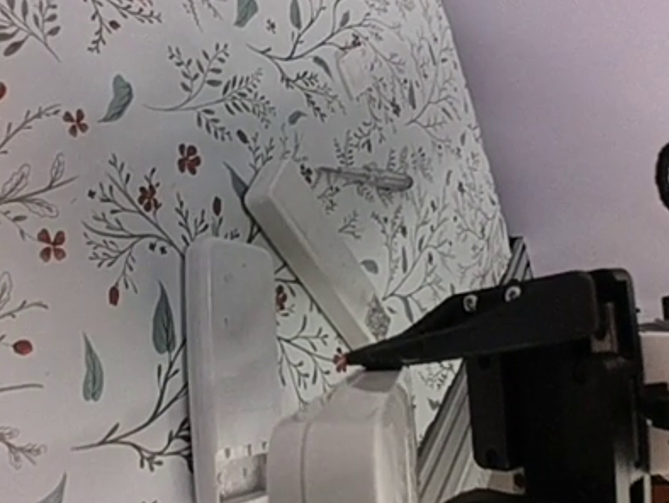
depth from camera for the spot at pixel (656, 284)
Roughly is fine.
77 cm
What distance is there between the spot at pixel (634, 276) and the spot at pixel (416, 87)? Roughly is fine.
47 cm
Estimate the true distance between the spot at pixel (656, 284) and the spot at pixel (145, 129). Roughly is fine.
77 cm
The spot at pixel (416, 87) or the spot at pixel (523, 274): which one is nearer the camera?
the spot at pixel (416, 87)
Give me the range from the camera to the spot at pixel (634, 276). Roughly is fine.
78 cm
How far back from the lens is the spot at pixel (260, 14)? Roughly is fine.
35 cm
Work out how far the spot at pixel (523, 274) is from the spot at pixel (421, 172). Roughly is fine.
36 cm
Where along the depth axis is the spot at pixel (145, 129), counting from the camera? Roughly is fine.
26 cm
